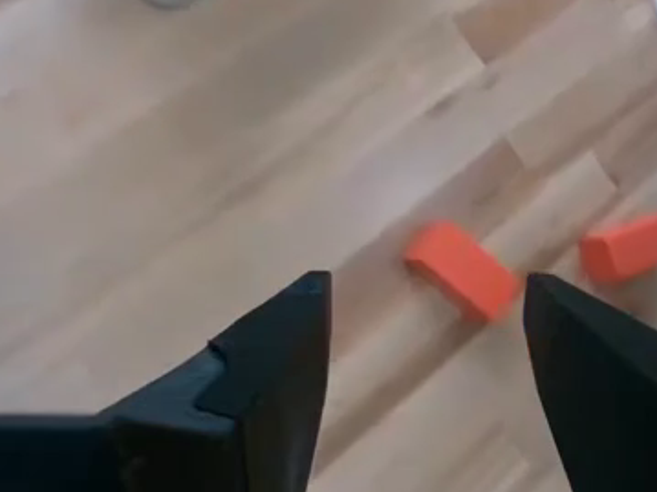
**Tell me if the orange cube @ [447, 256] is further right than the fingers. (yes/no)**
Yes.

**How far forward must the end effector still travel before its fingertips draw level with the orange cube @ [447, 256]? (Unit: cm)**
21.2

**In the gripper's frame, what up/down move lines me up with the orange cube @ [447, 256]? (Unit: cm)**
9.1 down

